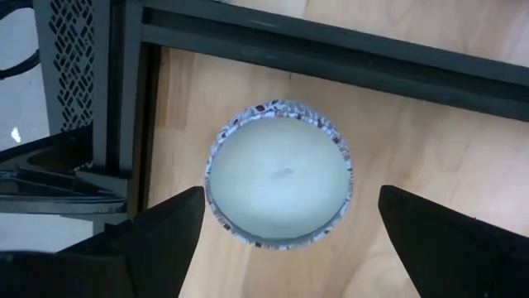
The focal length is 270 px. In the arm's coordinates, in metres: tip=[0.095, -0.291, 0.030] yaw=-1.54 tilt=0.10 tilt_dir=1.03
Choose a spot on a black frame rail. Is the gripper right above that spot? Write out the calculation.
Black frame rail: pixel (331, 50)
Going straight down, the gripper lands at: (291, 187)
Error right in the picture: about 0.015 m
Error up in the picture: about 0.057 m
Picture right, in the arm's axes = (cos(yaw), sin(yaw)) = (cos(-1.54), sin(-1.54)) = (0.031, -1.000)
Picture up, in the arm's axes = (-sin(yaw), cos(yaw)) = (1.000, 0.031)
Move = error right * picture right + error up * picture up = 0.015 * (0.031, -1.000) + 0.057 * (1.000, 0.031) = (0.057, -0.013) m
Goal = tip + move = (0.095, -0.291) + (0.057, -0.013) = (0.152, -0.304) m
Length of the move = sqrt(0.057^2 + (-0.013)^2) = 0.058 m
Lined up (within 0.02 m)? 0.058 >= 0.02, so no
